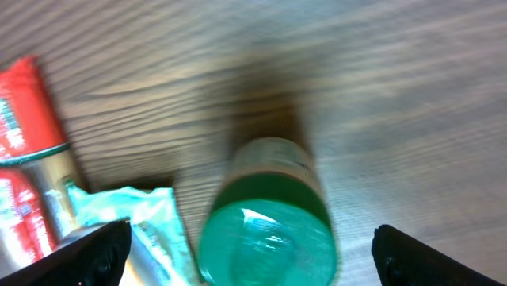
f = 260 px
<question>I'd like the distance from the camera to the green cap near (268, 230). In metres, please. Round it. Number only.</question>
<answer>0.10</answer>
